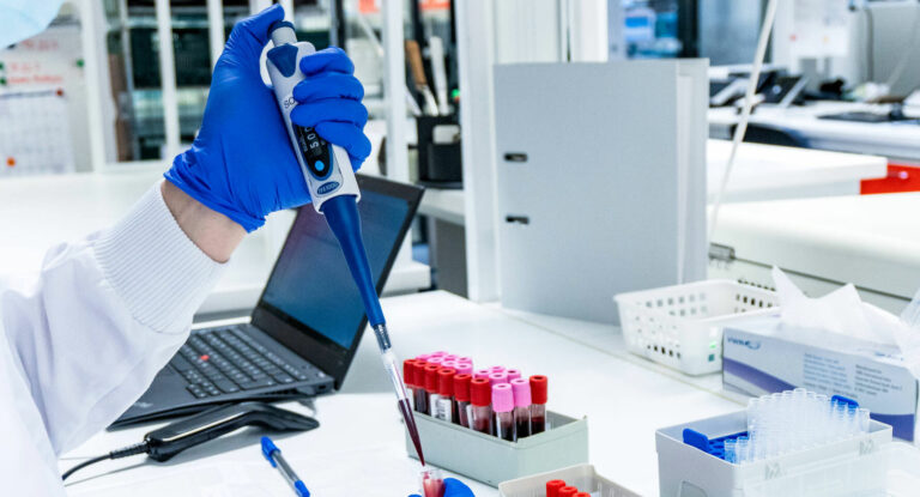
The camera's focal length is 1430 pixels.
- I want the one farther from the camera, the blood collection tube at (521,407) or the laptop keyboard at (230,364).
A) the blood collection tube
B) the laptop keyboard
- B
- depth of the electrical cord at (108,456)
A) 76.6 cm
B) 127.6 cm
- B
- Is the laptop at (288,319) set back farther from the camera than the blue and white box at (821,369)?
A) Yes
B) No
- A
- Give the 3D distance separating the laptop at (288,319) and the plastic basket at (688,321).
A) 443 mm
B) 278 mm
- A
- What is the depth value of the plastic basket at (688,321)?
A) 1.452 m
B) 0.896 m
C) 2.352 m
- A
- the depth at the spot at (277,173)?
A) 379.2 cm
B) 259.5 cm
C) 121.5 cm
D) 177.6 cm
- C
